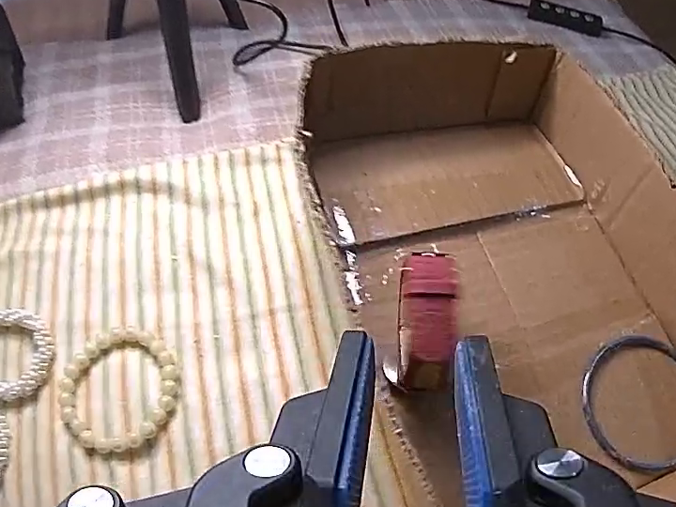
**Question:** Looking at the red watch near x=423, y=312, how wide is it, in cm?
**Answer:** 2.3 cm

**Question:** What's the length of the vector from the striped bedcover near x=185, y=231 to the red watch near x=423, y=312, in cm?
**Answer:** 14.6 cm

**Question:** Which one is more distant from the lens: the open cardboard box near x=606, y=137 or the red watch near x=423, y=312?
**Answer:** The open cardboard box

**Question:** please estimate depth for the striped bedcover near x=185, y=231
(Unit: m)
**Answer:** 0.289 m

